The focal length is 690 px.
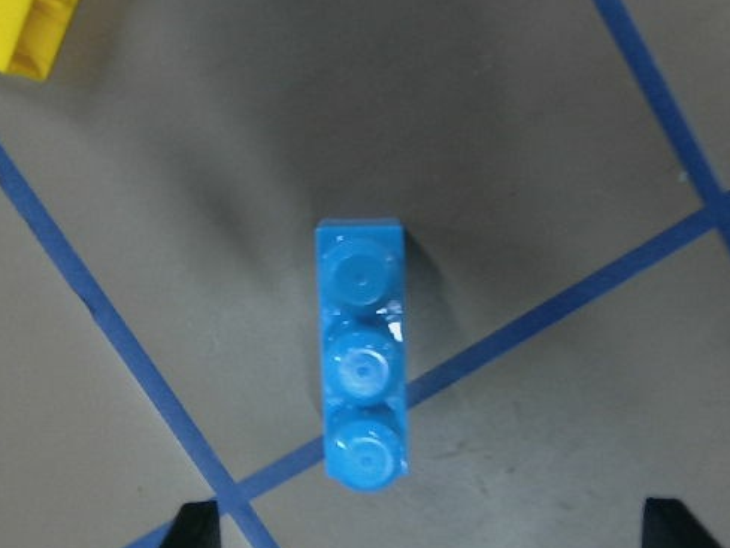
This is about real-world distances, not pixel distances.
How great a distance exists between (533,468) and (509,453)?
0.013 metres

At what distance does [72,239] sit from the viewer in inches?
10.71

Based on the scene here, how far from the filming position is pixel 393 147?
0.268m

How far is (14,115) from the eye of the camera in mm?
263

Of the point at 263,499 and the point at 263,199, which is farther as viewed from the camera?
the point at 263,499

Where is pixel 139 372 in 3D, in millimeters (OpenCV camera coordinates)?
(-91, 40, 282)

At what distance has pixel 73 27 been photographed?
0.257 m

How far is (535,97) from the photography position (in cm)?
26.6

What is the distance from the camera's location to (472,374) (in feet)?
0.937

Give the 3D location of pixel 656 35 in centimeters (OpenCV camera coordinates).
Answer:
(11.2, -9.2, 26.3)

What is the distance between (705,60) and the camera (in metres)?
0.265

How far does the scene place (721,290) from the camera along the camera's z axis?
28.1cm

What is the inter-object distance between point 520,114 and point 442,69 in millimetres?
35

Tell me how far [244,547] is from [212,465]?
0.129ft

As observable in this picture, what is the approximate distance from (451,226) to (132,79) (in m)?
0.134

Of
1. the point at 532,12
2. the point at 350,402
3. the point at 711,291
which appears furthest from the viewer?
the point at 711,291

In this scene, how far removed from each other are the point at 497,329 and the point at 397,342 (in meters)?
0.062

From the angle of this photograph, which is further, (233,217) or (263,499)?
(263,499)

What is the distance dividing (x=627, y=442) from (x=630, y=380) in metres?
0.028

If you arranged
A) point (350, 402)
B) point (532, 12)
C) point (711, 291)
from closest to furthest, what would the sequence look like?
point (350, 402) → point (532, 12) → point (711, 291)

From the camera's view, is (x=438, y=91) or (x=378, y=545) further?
(x=378, y=545)

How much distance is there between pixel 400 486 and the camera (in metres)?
0.294

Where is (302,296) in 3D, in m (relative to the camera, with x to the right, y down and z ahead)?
(-0.025, 0.009, 0.278)
